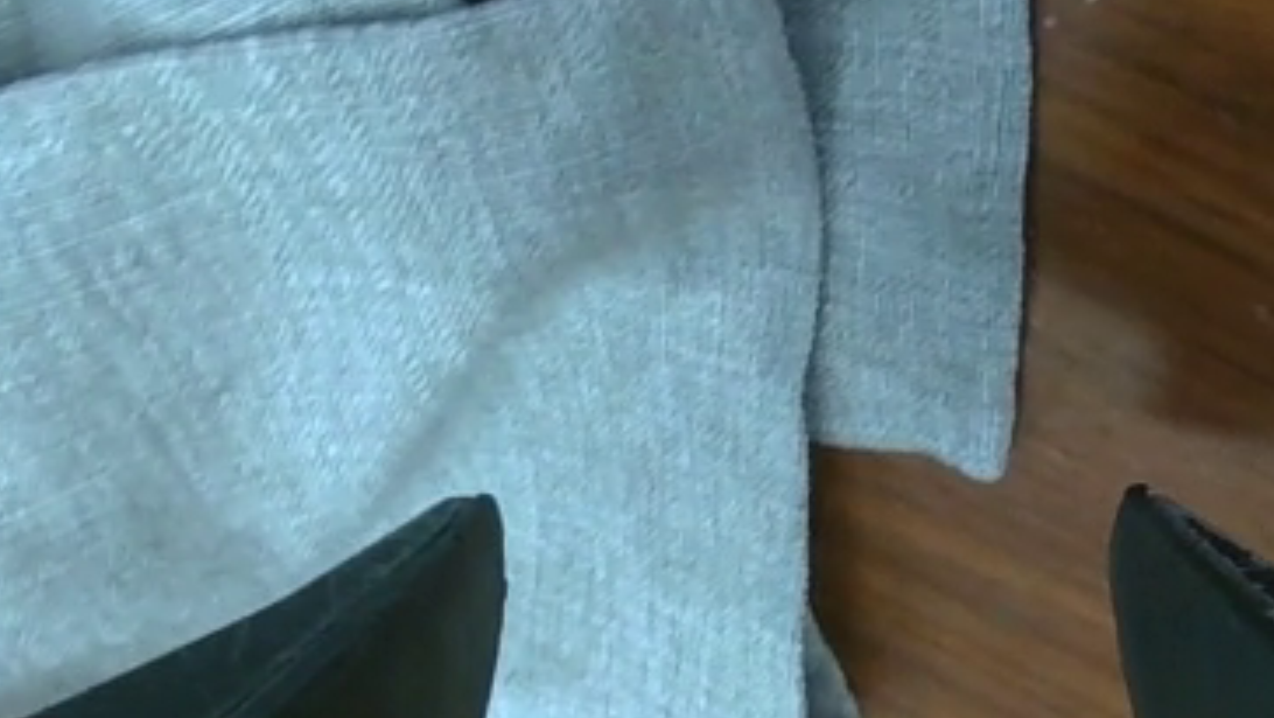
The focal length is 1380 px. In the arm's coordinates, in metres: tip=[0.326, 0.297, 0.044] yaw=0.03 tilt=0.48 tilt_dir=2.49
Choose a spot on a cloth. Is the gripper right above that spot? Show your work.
Cloth: pixel (138, 239)
Going straight down, the gripper lands at: (900, 372)
Gap right in the picture ~ -0.092 m
Gap up in the picture ~ 0.016 m
Picture right, in the arm's axes = (cos(yaw), sin(yaw)) = (cos(0.03), sin(0.03)) = (1.000, 0.030)
Picture up, in the arm's axes = (-sin(yaw), cos(yaw)) = (-0.030, 1.000)
Move = gap right * picture right + gap up * picture up = -0.092 * (1.000, 0.030) + 0.016 * (-0.030, 1.000) = (-0.092, 0.013) m
Target = tip + move = (0.326, 0.297) + (-0.092, 0.013) = (0.234, 0.310) m
Distance to move = sqrt((-0.092)**2 + 0.013**2) = 0.093 m
Lined up (within 0.02 m)? 0.093 >= 0.02, so no
